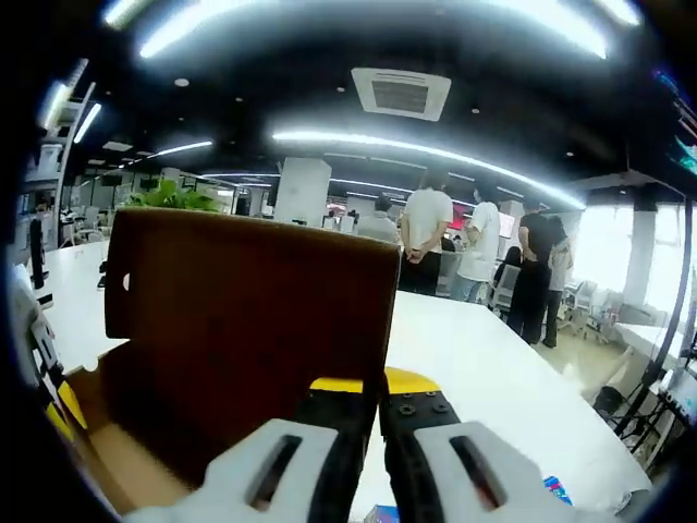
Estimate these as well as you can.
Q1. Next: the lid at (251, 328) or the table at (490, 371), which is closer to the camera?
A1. The lid is nearer.

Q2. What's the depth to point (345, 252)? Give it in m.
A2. I'd estimate 0.105 meters.

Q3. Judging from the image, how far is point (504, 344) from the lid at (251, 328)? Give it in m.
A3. ~0.694 meters

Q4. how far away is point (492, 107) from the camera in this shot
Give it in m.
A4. Its depth is about 1.830 meters.

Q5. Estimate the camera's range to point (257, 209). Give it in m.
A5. It's about 4.962 meters away.

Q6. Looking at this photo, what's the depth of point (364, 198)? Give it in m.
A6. 5.078 meters.

